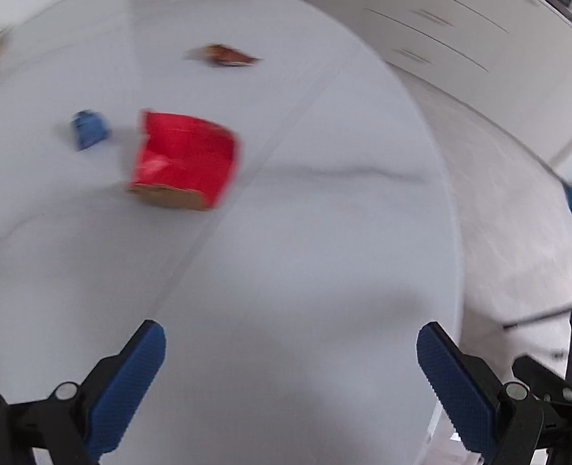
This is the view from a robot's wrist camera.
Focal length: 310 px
Determine whether the spot at pixel column 299, row 347 or the spot at pixel column 118, row 427 is closer to the camera.
Options: the spot at pixel column 118, row 427 | the spot at pixel column 299, row 347
Answer: the spot at pixel column 118, row 427
Camera-to-spot at pixel column 158, row 13 range?
Options: 129.6 inches | 16.9 inches | 65.7 inches | 33.3 inches
Answer: 16.9 inches
Depth to the spot at pixel column 171, row 439, please.
Options: 24.4 inches | 12.9 inches | 46.2 inches | 6.8 inches
Answer: 6.8 inches
I wonder if the spot at pixel column 377, row 371 is further away from the camera than the spot at pixel column 330, row 134.
Options: Yes | No
Answer: No
Tell me the distance from the viewpoint to the spot at pixel column 418, row 384.
Options: 5.3 inches | 8.3 inches | 3.4 inches
Answer: 8.3 inches
dist the spot at pixel column 118, row 427 to the spot at pixel column 171, row 439?
Options: 19.8 inches | 5.6 inches | 10.5 inches | 2.9 inches
Answer: 5.6 inches
